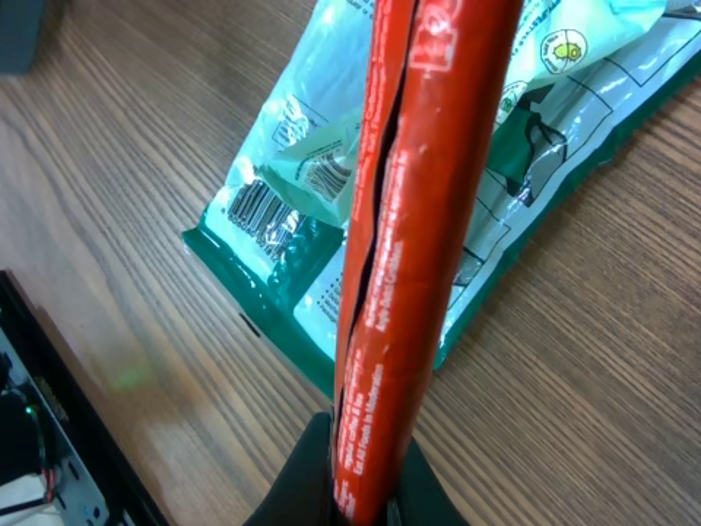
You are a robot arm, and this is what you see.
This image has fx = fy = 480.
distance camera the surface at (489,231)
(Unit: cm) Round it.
It's about 16 cm away.
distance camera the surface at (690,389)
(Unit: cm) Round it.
It's about 15 cm away.
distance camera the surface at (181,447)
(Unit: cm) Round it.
It's about 31 cm away.
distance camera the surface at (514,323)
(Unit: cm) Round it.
It's about 18 cm away.
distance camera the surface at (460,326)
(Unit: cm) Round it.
It's about 18 cm away.
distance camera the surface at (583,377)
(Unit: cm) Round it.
It's about 17 cm away.
